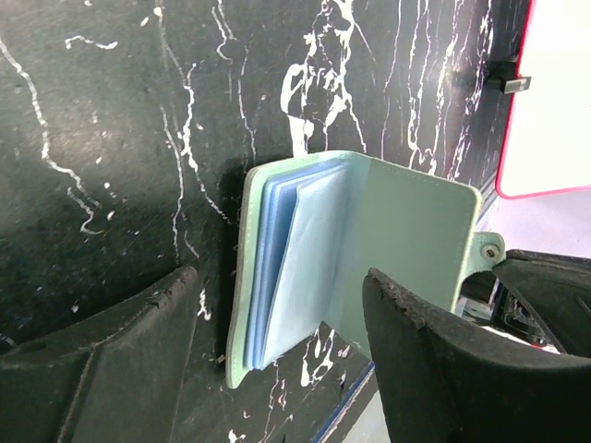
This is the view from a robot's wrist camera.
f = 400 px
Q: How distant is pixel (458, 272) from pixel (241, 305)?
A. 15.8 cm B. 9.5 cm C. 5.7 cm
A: B
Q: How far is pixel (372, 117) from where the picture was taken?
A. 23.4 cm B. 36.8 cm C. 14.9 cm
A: A
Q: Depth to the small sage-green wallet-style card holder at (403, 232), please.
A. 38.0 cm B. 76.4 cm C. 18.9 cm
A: C
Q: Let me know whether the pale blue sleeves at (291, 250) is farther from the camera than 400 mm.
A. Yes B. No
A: B
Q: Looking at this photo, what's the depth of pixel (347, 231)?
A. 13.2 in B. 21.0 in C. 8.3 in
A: C
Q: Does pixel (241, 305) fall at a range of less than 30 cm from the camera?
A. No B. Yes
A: B
